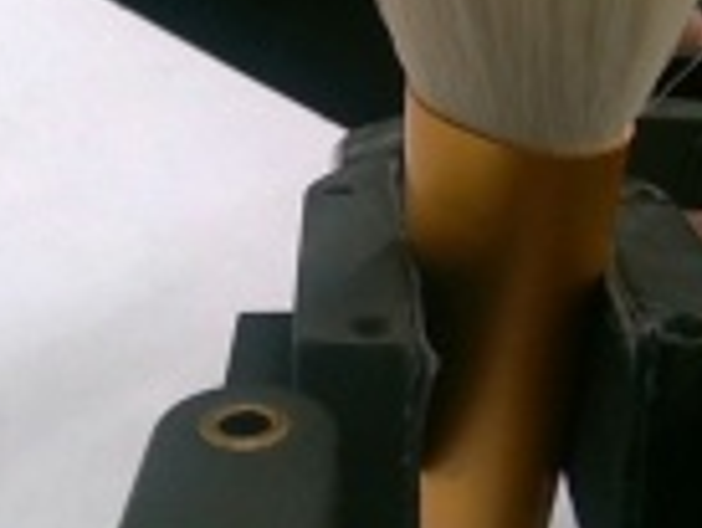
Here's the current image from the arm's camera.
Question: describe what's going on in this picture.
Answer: a dark gripper is holding a brush by its golden-brown handle, with the pale bristles pointing up. behind it there's a plain white surface and a dark area along the top. the picture is a bit blurry.

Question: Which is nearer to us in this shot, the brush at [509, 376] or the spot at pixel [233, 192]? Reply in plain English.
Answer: Of the brush at [509, 376] and the spot at pixel [233, 192], the lower depth value goes to the brush at [509, 376].

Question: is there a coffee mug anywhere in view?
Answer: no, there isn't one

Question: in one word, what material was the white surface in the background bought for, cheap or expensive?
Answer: unknown

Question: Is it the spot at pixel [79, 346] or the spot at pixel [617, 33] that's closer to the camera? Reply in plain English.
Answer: In this photo, of the spot at pixel [79, 346] and the spot at pixel [617, 33], the one closer to the camera is the spot at pixel [617, 33].

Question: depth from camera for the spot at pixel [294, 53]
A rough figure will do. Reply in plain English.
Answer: The distance between the lens and the spot at pixel [294, 53] is 116cm.

